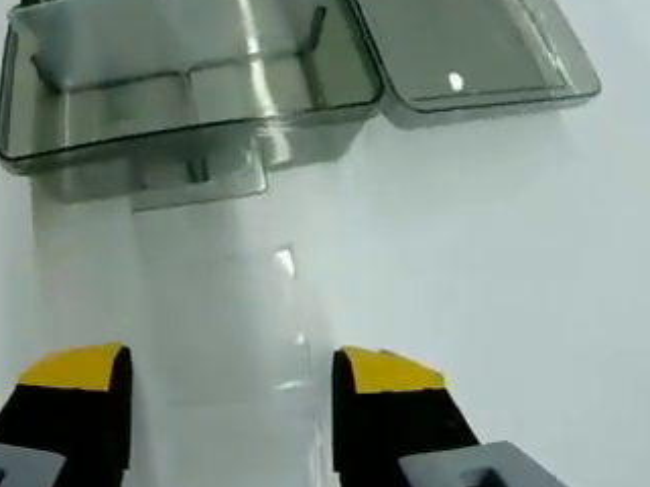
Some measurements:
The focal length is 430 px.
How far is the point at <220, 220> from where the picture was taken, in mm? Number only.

150

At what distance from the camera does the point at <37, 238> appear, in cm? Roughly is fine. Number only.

13

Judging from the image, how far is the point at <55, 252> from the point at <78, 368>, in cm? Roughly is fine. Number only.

7

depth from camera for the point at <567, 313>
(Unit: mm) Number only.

169

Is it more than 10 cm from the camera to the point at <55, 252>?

yes

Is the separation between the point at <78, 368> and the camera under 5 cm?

no

